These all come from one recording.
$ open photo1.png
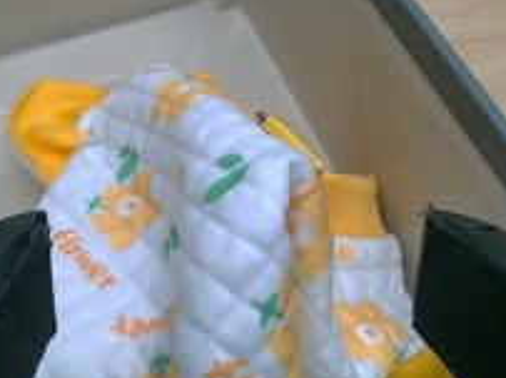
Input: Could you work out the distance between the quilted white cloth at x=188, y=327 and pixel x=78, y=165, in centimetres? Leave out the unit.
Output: 9.6
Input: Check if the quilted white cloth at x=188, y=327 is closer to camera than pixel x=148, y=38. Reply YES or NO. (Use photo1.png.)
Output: YES
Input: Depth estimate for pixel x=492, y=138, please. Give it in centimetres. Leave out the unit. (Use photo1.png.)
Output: 16.6
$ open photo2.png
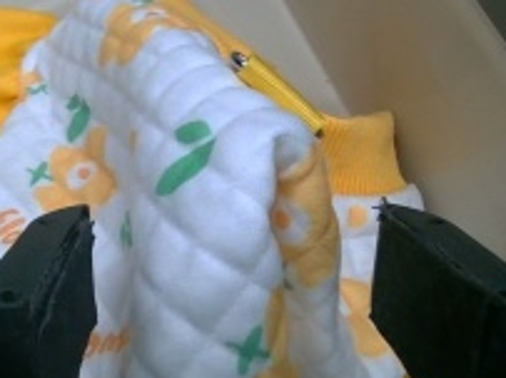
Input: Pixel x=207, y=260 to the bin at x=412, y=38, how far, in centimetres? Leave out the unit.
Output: 10.2
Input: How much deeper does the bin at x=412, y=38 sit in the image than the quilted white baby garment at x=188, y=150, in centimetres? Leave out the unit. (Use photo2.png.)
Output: 6.4
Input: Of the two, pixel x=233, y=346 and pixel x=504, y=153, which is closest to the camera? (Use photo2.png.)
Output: pixel x=233, y=346
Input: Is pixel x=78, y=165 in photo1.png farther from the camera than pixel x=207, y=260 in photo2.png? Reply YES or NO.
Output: YES
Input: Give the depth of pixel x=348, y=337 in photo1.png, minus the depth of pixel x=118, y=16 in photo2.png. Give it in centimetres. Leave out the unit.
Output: 3.5
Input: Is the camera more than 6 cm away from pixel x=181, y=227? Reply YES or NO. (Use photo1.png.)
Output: YES
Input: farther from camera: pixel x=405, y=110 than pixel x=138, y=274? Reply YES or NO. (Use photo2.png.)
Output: YES
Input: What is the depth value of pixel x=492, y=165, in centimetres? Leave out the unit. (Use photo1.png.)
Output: 16.8
